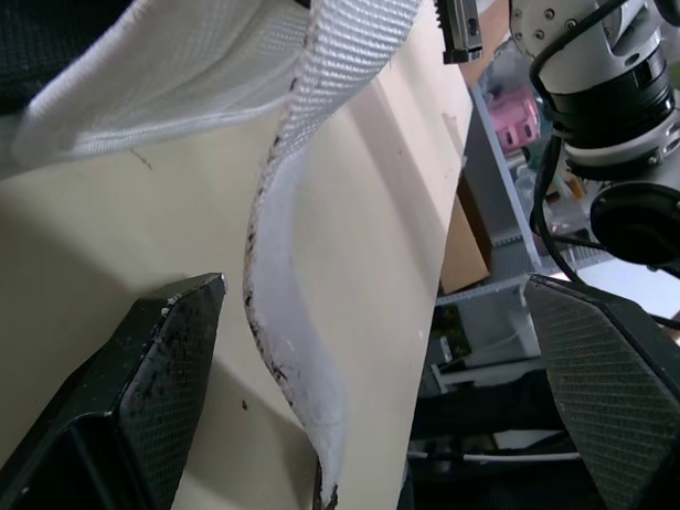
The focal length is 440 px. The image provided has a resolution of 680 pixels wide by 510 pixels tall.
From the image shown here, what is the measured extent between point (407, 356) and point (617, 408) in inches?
5.36

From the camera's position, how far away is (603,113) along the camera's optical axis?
0.23m

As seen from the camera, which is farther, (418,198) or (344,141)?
(418,198)

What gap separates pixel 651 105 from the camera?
0.22m

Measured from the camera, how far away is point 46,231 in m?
0.07

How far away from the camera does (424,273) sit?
256 mm

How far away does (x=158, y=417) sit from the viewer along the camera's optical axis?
6.5 centimetres

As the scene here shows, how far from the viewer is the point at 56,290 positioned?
0.07 m

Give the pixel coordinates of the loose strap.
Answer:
(291,367)

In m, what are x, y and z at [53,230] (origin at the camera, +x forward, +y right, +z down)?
(0.076, -0.051, -0.004)

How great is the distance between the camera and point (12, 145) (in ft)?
0.21

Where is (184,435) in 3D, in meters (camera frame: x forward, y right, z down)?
(0.074, -0.027, 0.031)

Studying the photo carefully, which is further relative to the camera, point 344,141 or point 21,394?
point 344,141

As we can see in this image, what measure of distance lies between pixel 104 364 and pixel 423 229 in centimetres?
23.6

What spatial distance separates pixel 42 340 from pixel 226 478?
4.7cm

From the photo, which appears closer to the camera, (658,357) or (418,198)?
(658,357)

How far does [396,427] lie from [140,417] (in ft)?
0.42

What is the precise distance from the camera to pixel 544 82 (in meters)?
0.23
